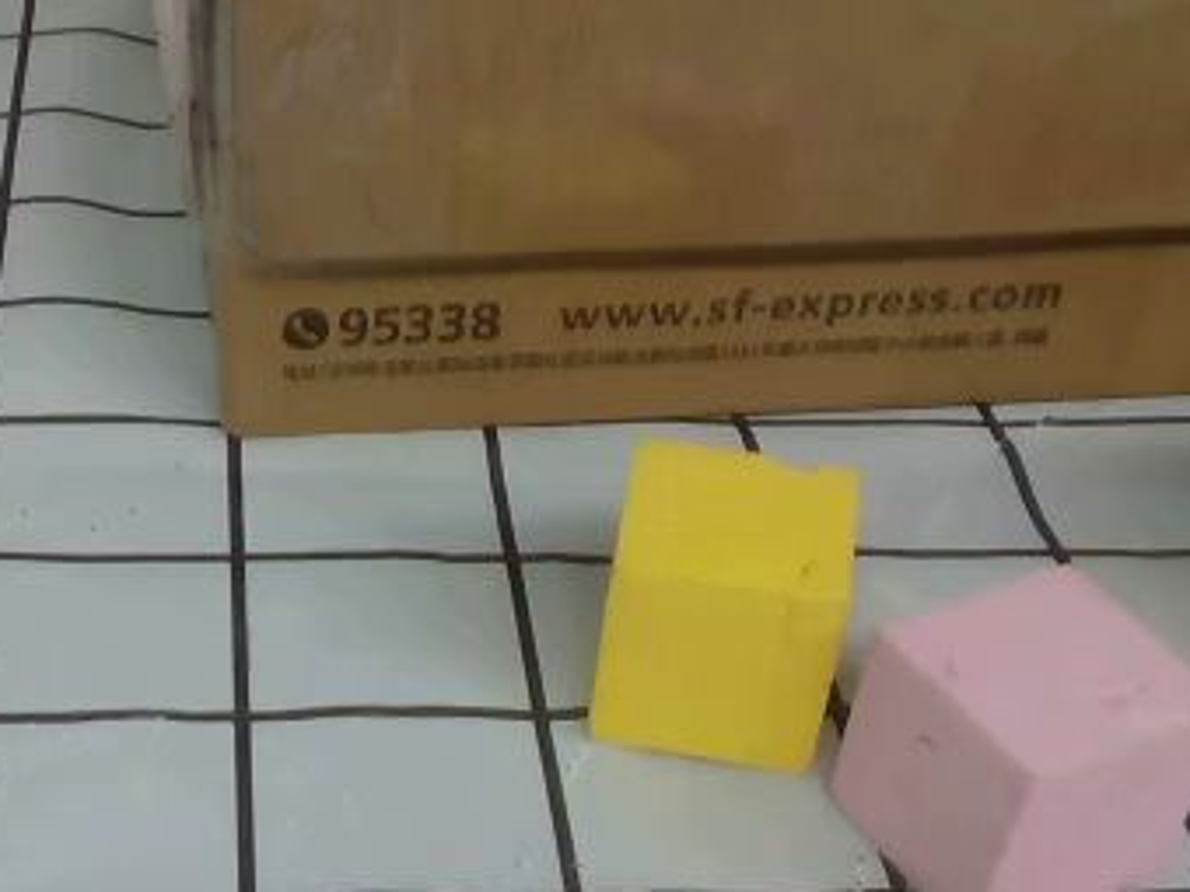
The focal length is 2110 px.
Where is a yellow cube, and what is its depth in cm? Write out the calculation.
Location: (722, 606)
Endpoints: (703, 756), (754, 452)
Apparent span = √((754 - 703)² + (756 - 452)²) = 308 px
True span ≈ 5.0 cm
Distance from the camera = focal length × true span / apparent span = 2110 × 5.0 / 308 = 34.3 cm
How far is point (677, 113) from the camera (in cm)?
36.0
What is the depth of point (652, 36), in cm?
34.9
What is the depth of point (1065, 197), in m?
0.382
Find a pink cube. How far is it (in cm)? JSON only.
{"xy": [1027, 750], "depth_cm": 29.2}
